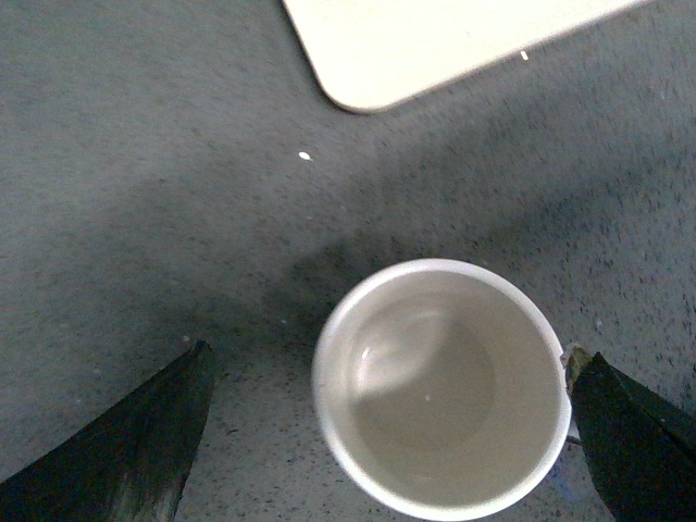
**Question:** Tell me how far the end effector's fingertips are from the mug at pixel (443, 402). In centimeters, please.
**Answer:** approximately 14.1 cm

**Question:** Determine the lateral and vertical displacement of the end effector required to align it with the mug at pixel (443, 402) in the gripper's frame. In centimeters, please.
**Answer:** right: 4.1 cm, down: 10.5 cm

